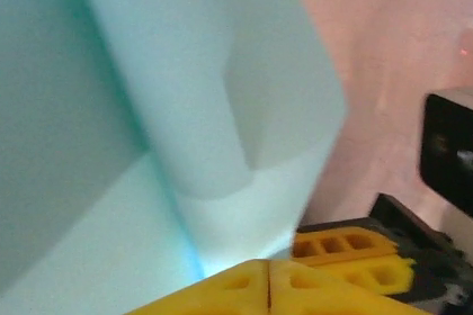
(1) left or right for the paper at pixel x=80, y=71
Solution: Left, as far as I can tell.
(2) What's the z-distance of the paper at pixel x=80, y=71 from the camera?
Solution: It's roughly 9.8 centimeters from the lens.
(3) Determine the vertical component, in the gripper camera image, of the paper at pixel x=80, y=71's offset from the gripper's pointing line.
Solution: Moving 3.8 centimeters up aligns it.
